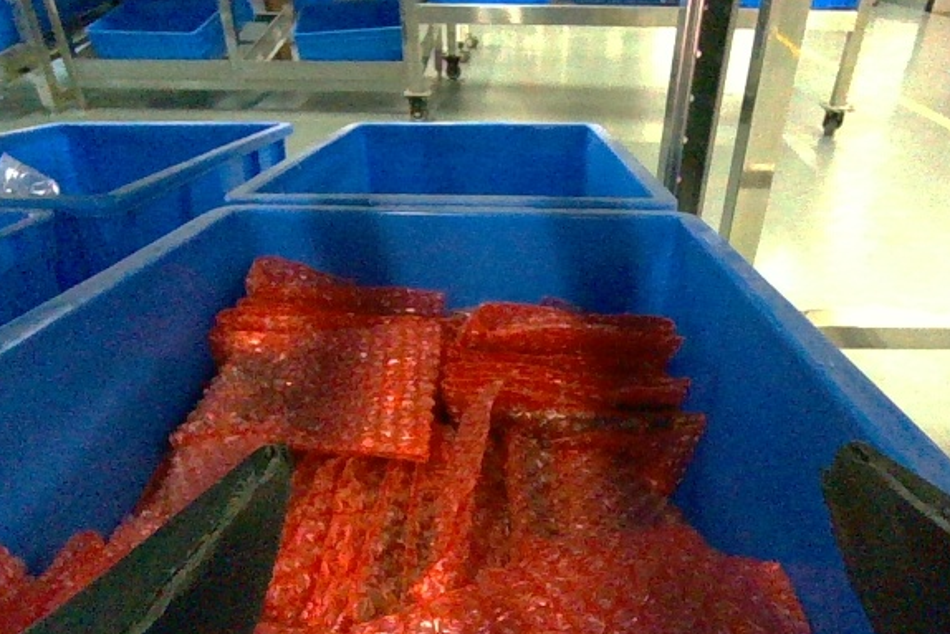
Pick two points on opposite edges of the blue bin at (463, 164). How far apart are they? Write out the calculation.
Physical size ≈ 34.6 cm
Endpoints: (285, 163), (643, 166)
Size in pixels = √((643 - 285)² + (166 - 163)²) = 358 px
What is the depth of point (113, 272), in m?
0.347
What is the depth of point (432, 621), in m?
0.231
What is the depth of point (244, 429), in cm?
34.3
